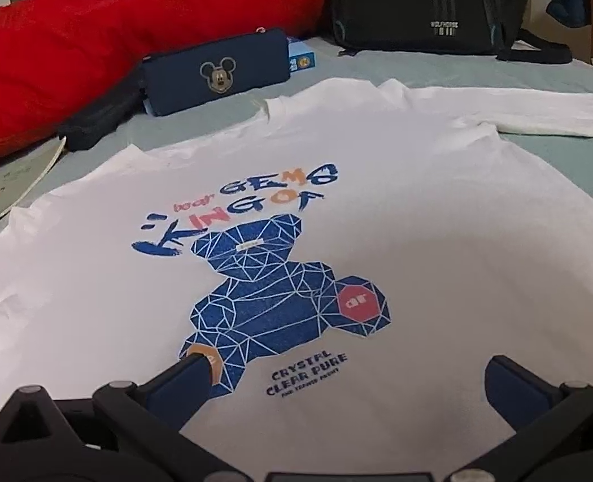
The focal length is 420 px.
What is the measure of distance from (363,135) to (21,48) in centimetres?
63.4

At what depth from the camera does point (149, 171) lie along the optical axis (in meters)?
0.363

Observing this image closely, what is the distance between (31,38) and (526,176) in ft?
2.512

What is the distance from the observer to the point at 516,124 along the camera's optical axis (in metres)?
0.329

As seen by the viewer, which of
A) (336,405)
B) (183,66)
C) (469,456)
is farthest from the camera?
(183,66)

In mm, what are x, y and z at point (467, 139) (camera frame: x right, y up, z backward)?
(136, 83, -312)

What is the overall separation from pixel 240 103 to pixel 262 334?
1.249ft

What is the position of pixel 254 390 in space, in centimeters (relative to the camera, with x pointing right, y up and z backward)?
(-1.9, -6.4, -17.3)

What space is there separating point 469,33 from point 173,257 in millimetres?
588

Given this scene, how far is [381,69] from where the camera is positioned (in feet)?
1.776

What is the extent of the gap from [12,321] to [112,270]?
0.081 meters

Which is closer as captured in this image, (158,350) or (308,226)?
(158,350)

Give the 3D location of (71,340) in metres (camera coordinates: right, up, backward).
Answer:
(-0.130, -0.054, -0.212)

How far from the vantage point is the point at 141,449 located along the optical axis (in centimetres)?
7.1

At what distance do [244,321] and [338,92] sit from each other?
0.952 feet

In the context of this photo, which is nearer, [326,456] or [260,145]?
[326,456]

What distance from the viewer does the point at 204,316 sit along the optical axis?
213 millimetres

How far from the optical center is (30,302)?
24.5 cm

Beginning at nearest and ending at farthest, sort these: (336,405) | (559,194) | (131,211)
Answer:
(336,405), (559,194), (131,211)

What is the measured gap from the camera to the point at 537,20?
1530 mm

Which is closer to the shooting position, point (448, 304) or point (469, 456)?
point (469, 456)

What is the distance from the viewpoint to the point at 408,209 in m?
0.254

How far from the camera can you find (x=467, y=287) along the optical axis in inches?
7.78
